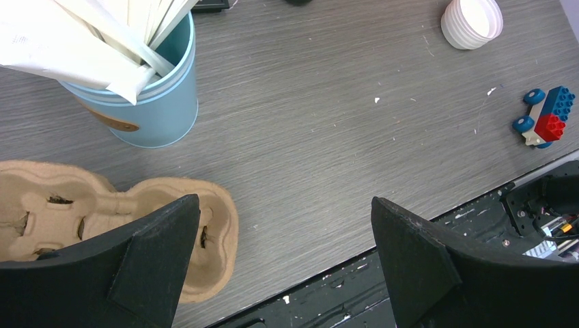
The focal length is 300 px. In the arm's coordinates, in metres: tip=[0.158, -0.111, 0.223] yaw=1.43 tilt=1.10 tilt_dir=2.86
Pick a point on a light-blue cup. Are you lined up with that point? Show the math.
Light-blue cup: pixel (149, 124)
Going straight down, the gripper lands at: (236, 216)
Gap right in the image ≈ -0.088 m
Gap up in the image ≈ 0.075 m
Image right, in the arm's axes = (cos(yaw), sin(yaw)) = (cos(1.43), sin(1.43)) = (0.140, 0.990)
Image up, in the arm's axes = (-sin(yaw), cos(yaw)) = (-0.990, 0.140)
Move = gap right · image right + gap up · image up = -0.088 · (0.140, 0.990) + 0.075 · (-0.990, 0.140) = (-0.087, -0.077) m
New position = tip + move = (0.158, -0.111) + (-0.087, -0.077) = (0.071, -0.188) m
Length of the move = √((-0.087)² + (-0.077)²) = 0.116 m
Lined up (within 0.02 m)? 0.116 ≥ 0.02, so no
